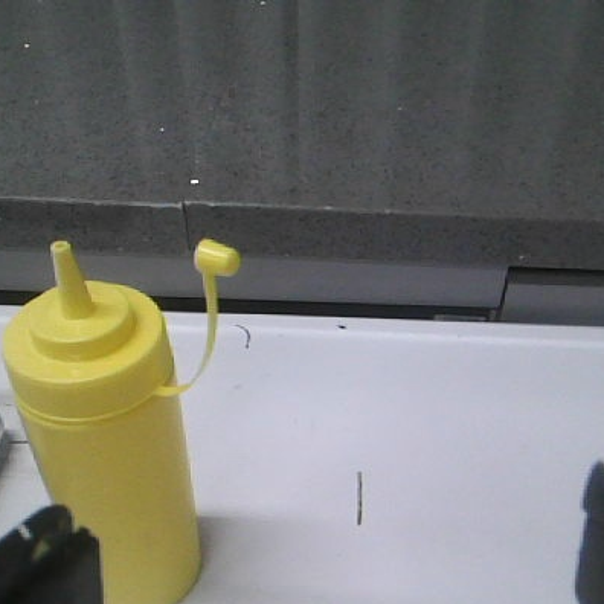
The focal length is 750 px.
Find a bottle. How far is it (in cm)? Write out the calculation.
Pixel: (87, 346)
Endpoints: (34, 453), (178, 403)
Size in pixels = √((178 − 34)² + (453 − 403)²) = 152 px
Physical size ≈ 5.7 cm
Distance from the camera = focal length × physical size ÷ size in pixels = 750 × 5.7 ÷ 152 = 28.1 cm
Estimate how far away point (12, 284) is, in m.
0.56
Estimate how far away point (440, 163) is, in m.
0.54
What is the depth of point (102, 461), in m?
0.29
